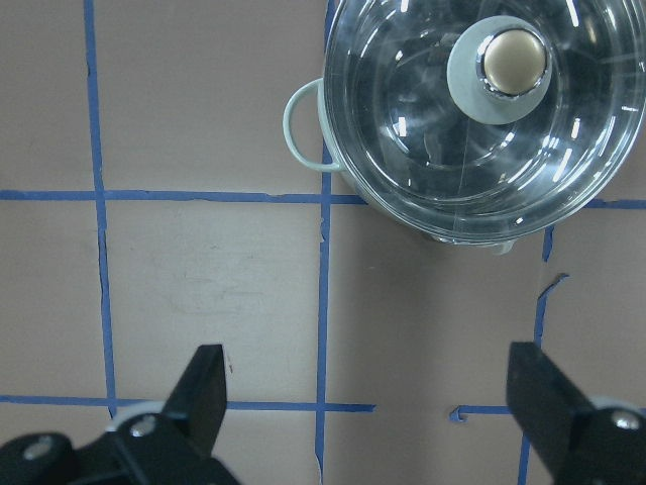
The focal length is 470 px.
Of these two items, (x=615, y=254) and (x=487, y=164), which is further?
(x=615, y=254)

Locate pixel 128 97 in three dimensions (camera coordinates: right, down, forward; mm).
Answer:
(-207, -146, 481)

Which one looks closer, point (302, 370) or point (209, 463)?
point (209, 463)

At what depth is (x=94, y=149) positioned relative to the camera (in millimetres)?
490

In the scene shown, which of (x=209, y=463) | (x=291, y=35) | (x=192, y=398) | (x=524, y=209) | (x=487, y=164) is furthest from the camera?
(x=291, y=35)

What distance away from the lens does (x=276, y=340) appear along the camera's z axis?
1.724 ft

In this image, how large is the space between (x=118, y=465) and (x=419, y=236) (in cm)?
43.8

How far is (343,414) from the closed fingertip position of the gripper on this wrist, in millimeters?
414

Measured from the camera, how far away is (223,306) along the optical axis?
1.703ft

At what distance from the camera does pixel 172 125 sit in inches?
19.11

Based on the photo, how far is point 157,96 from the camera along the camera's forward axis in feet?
1.577

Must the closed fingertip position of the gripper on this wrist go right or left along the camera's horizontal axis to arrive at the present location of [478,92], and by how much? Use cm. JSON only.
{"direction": "right", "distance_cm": 8.4}

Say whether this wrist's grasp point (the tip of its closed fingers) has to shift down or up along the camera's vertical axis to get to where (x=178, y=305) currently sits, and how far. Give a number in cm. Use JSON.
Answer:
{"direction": "down", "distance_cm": 3.2}

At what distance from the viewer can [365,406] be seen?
0.538 m

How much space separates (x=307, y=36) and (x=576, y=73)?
0.249 meters

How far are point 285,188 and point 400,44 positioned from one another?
18.1cm

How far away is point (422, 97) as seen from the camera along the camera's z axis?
0.423m

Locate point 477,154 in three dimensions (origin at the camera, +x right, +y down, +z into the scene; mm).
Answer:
(135, -80, 435)

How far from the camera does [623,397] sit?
0.535m

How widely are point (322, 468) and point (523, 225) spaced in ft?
1.215

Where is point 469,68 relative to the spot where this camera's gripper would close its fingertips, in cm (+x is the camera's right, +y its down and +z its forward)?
(7.8, -15.0, 14.5)

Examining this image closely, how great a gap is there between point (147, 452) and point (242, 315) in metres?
0.436

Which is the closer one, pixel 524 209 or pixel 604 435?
pixel 604 435

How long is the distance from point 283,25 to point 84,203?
278 mm

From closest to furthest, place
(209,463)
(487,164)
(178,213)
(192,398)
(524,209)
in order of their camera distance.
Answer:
(209,463), (192,398), (524,209), (487,164), (178,213)

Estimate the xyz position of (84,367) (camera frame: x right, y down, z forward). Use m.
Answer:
(-0.279, 0.143, 0.532)

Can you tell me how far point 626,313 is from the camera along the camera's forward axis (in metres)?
0.518
